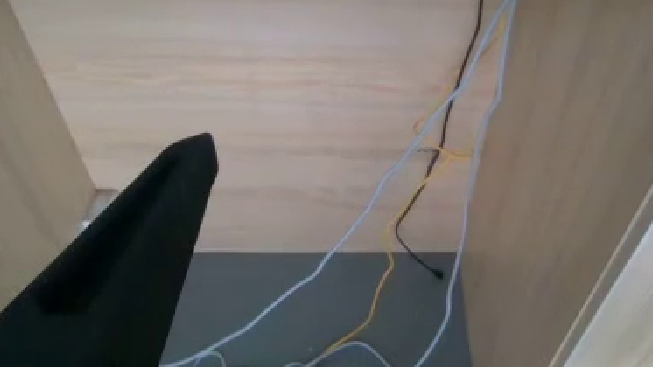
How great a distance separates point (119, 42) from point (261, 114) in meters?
0.249

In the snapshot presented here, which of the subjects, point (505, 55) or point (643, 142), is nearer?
point (643, 142)

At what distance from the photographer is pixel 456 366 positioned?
3.745 feet

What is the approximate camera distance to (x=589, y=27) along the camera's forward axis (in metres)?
0.576

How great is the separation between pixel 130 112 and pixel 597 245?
0.821 m

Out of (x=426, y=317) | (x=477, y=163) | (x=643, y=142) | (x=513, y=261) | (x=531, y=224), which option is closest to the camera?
(x=643, y=142)

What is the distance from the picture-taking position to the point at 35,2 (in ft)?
3.023

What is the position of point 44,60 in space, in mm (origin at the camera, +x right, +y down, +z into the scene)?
(-446, -199, 1001)

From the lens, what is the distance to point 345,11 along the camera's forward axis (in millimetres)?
882

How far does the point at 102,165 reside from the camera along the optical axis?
117.2cm

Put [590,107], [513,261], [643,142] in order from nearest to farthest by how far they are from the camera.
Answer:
[643,142], [590,107], [513,261]

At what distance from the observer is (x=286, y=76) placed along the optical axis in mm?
982

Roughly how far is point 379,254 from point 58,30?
2.458ft

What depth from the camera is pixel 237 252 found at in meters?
1.338

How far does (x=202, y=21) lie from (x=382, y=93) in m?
0.307

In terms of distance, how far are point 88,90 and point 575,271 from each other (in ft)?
2.728

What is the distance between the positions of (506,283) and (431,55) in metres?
0.383

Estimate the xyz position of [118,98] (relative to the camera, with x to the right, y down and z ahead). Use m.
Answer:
(-0.348, -0.145, 1.048)

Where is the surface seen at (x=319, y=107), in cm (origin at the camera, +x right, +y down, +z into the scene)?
(-0.6, -13.2, 102.4)

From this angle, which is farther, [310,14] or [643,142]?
[310,14]

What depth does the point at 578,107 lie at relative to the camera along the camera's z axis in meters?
0.601

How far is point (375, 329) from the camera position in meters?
1.198

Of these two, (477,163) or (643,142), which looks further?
(477,163)
